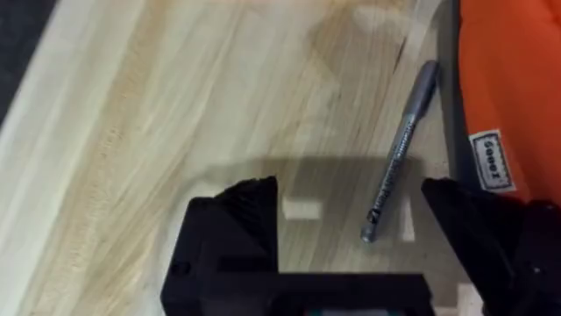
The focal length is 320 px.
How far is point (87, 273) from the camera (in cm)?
25.8
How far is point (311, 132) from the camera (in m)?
0.25
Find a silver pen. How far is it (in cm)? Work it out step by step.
Position in the image: (399, 158)
Endpoints: (363, 241), (435, 59)
Apparent size = √((435 - 363)² + (241 - 59)²) = 196 px
True size ≈ 14.5 cm
Distance = focal length · true size / apparent size = 320 · 14.5 / 196 = 23.7 cm
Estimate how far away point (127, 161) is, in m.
0.27
